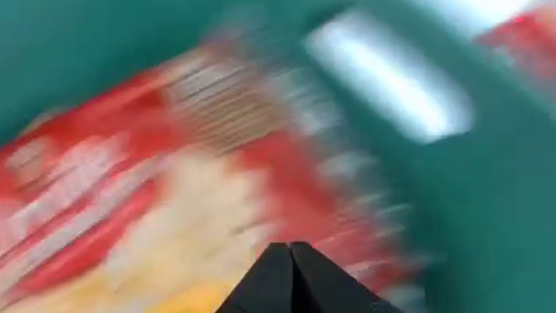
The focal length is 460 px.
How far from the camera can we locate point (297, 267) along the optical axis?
0.296 feet

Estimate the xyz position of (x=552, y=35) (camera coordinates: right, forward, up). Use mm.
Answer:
(135, 238, 59)

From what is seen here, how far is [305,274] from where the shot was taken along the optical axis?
0.282 feet

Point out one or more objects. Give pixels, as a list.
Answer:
- red popcorn bag (75,243)

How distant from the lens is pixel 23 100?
0.161 metres

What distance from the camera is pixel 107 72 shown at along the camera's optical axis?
0.175 m

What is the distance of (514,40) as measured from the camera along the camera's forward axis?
0.786ft

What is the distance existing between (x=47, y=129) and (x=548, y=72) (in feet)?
0.747

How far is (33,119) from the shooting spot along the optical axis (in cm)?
16.9

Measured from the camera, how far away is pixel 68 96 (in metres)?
0.172

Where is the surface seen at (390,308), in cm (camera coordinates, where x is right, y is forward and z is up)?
(1.8, 7.2, -2.4)

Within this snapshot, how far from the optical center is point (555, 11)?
0.797 feet
